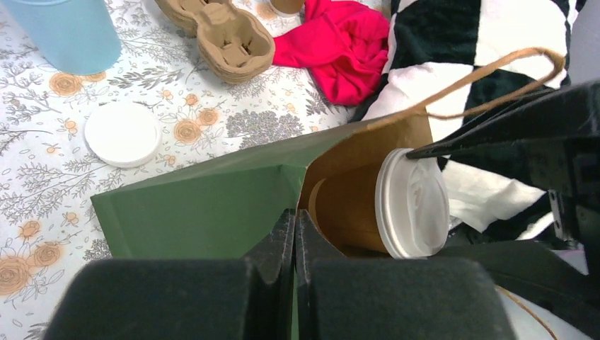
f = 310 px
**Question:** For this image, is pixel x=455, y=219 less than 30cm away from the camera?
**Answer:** no

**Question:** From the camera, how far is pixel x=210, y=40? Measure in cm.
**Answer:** 47cm

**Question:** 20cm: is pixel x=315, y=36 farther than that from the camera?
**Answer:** yes

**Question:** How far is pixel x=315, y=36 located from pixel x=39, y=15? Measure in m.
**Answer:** 0.39m

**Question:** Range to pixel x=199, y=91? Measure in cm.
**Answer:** 50cm

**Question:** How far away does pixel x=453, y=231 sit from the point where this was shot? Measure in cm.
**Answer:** 57cm

